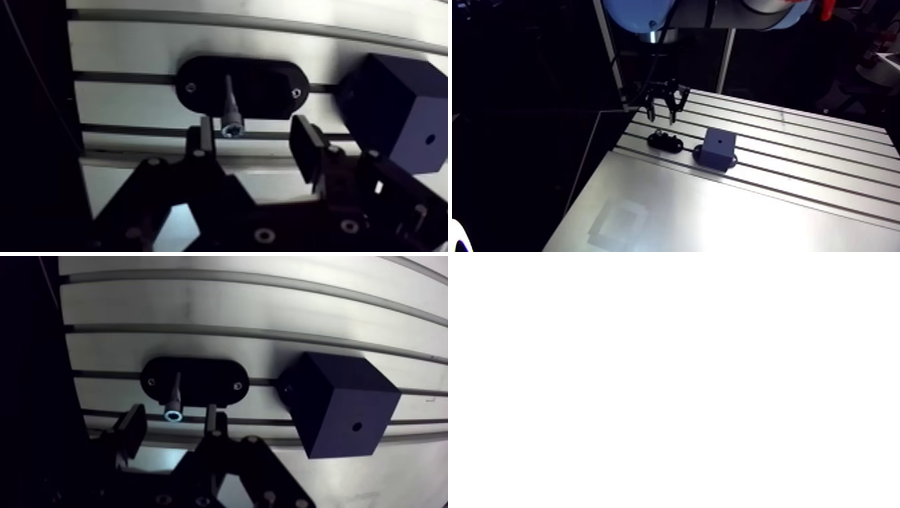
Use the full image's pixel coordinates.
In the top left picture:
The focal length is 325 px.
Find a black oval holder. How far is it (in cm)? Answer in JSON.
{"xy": [262, 87], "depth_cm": 23.6}
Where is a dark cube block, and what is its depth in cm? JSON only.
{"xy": [403, 107], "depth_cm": 19.2}
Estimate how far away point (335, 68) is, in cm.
24.6
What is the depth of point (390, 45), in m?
0.238
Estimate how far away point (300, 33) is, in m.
0.231
